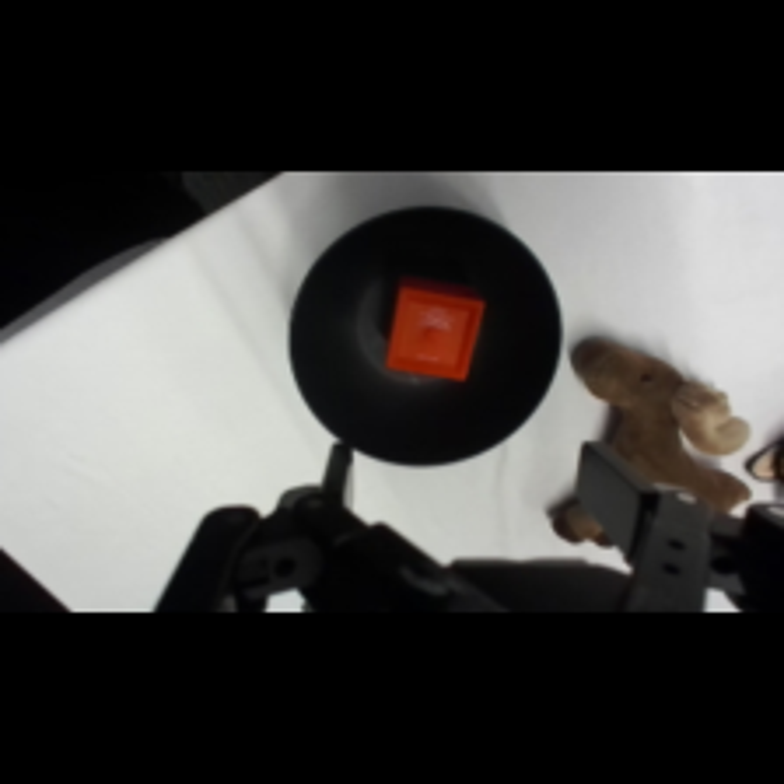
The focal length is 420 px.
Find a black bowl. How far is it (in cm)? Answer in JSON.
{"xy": [344, 313], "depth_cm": 31.7}
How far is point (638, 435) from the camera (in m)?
0.31
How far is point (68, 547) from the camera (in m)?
0.44
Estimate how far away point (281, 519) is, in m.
0.10
